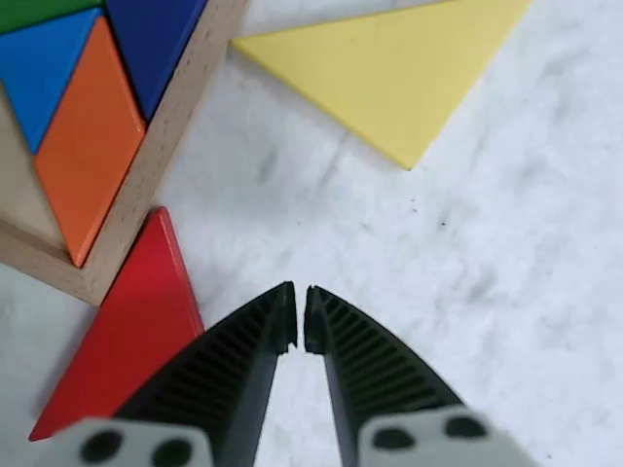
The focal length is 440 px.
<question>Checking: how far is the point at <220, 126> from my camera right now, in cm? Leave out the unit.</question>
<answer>14.4</answer>
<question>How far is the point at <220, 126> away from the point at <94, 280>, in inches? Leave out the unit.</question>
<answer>2.5</answer>
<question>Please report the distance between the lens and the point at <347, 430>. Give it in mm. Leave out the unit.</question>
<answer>82</answer>
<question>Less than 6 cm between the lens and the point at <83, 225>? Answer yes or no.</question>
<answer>no</answer>
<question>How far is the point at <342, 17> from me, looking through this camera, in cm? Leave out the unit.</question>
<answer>14.1</answer>
